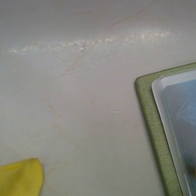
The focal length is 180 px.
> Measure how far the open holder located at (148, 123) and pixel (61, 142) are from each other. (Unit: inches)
about 2.0 in
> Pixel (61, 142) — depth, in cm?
about 9.9 cm
